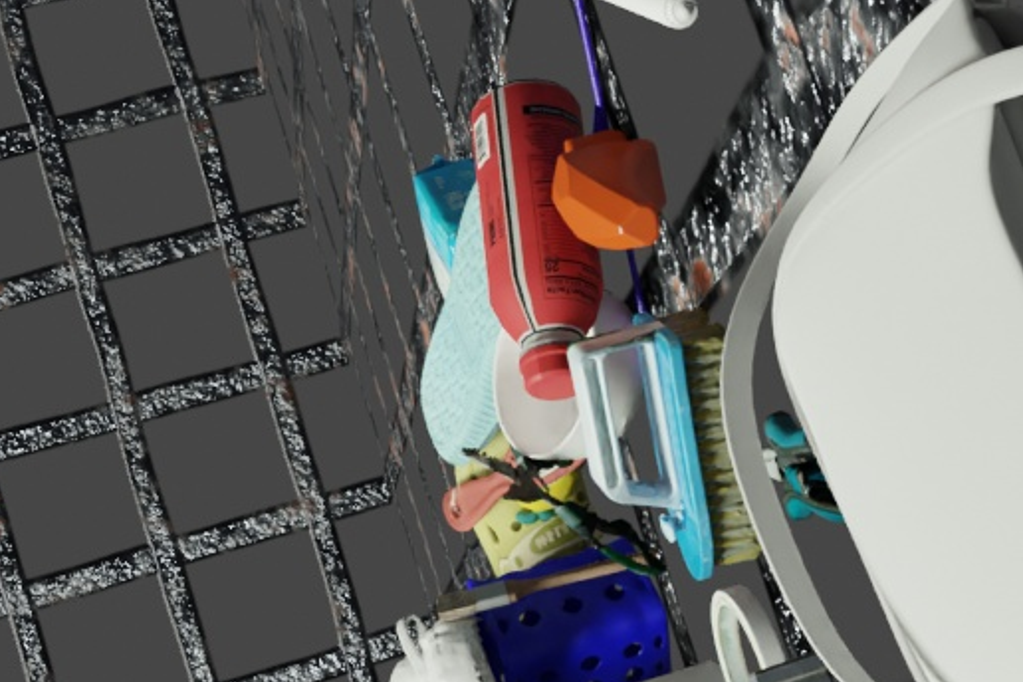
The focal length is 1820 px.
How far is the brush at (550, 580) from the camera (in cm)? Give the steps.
Opposite edges: (437, 606), (651, 564)
Real span parallel to the image plane ≈ 13.7 cm
Span in the image = √((651 − 437)² + (606 − 564)²) = 218 px
Depth = focal length × real span ÷ span in the image = 1820 × 13.7 ÷ 218 = 114.4 cm
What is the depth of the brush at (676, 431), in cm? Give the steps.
Opposite edges: (650, 320), (696, 580)
Real span parallel to the image plane ≈ 12.9 cm
Span in the image = √((696 − 650)² + (580 − 320)²) = 264 px
Depth = focal length × real span ÷ span in the image = 1820 × 12.9 ÷ 264 = 88.9 cm
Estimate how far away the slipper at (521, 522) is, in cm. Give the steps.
Opposite edges: (441, 502), (589, 502)
Real span parallel to the image plane ≈ 10.6 cm
Span in the image = 589 − 441 = 148 px
Depth = focal length × real span ÷ span in the image = 1820 × 10.6 ÷ 148 = 130.4 cm
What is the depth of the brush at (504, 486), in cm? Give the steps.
Opposite edges: (441, 498), (583, 460)
Real span parallel to the image plane ≈ 9.9 cm
Span in the image = √((583 − 441)² + (498 − 460)²) = 147 px
Depth = focal length × real span ÷ span in the image = 1820 × 9.9 ÷ 147 = 122.6 cm
